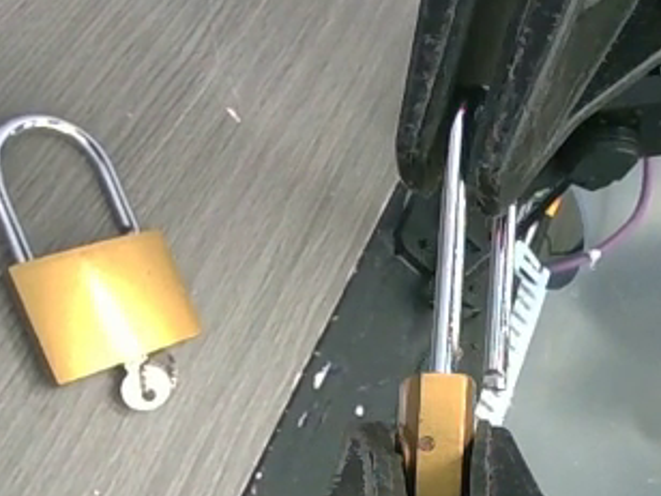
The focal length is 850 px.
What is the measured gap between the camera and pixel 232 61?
0.448m

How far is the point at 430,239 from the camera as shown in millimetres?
481

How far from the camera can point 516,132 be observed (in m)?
0.135

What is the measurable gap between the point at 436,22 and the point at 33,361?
26.3 cm

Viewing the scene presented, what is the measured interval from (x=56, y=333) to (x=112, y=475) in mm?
63

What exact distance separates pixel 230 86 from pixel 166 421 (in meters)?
0.171

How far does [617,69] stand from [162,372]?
0.260m

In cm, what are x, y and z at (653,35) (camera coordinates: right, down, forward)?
(6.4, -4.2, 16.3)

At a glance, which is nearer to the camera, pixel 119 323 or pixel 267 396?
pixel 119 323

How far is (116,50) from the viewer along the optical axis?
1.354ft

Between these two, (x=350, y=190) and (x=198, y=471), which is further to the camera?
(x=350, y=190)

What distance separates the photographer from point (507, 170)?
138 millimetres

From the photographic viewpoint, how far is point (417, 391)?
0.416 ft

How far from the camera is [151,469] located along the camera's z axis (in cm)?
36.5

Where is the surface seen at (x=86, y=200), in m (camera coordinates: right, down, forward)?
(-0.103, -0.019, 0.383)

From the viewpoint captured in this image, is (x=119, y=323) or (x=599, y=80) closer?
(x=599, y=80)

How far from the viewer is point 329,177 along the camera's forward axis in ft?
1.521

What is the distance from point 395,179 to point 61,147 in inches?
7.31

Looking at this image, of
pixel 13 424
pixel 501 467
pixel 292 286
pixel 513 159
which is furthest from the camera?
pixel 292 286

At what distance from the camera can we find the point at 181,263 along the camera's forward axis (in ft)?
1.312

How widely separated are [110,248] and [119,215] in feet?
0.080

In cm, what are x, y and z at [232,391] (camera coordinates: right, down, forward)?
(-4.4, 6.7, 39.6)

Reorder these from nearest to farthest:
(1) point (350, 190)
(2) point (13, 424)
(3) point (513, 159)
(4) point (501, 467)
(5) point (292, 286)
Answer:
(4) point (501, 467) → (3) point (513, 159) → (2) point (13, 424) → (5) point (292, 286) → (1) point (350, 190)
